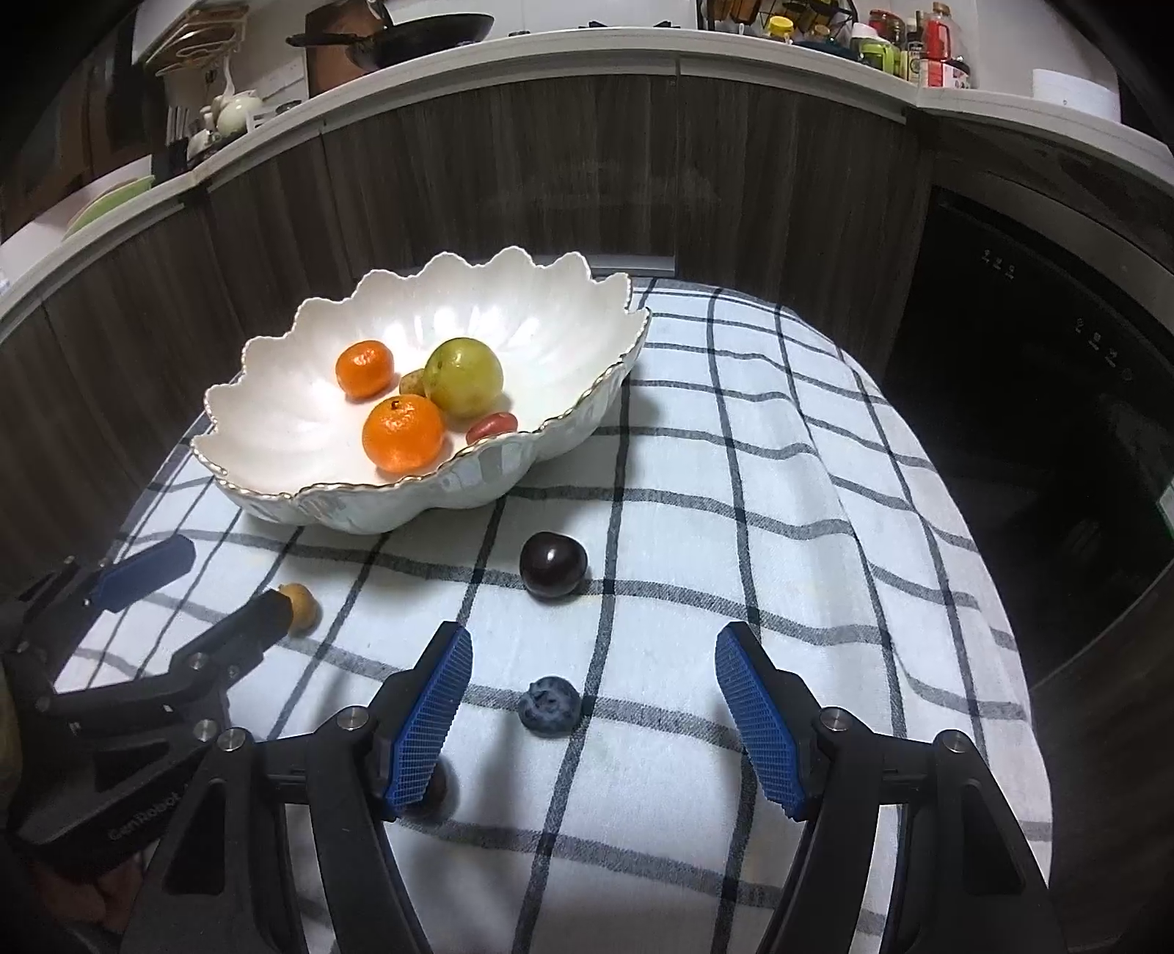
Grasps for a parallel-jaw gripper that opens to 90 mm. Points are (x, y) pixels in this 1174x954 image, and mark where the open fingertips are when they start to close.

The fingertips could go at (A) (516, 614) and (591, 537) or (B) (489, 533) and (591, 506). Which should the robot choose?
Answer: A

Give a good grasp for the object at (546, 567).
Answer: [[500, 590], [611, 558]]

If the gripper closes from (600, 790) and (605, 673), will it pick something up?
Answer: No

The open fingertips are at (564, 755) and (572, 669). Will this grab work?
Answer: Yes

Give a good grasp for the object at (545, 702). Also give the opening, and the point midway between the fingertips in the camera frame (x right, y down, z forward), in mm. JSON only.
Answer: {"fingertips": [[495, 707], [612, 710]], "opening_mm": 43, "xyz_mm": [-15, 73, 151]}

